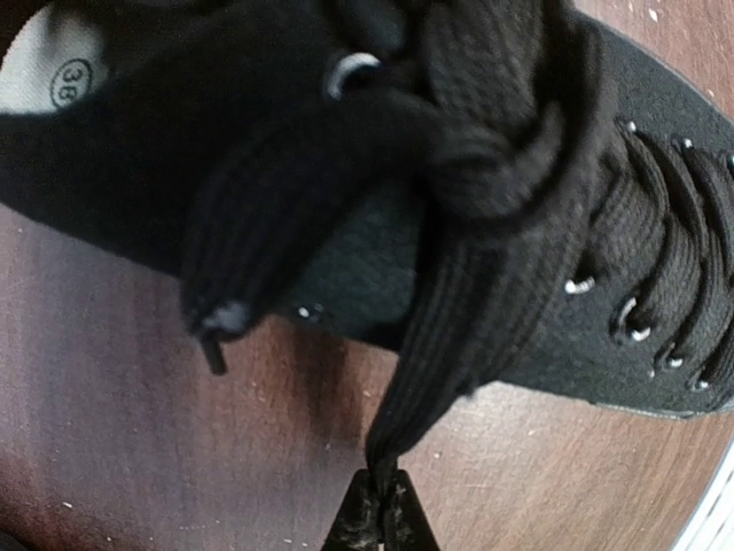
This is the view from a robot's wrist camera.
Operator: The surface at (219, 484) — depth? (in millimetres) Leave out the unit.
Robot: 104
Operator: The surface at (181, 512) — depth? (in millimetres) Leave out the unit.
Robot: 106
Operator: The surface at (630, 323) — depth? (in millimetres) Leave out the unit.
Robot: 50
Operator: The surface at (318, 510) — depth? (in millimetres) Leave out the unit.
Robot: 108
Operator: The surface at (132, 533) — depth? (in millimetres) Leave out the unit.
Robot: 107
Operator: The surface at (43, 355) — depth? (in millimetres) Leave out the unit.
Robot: 93
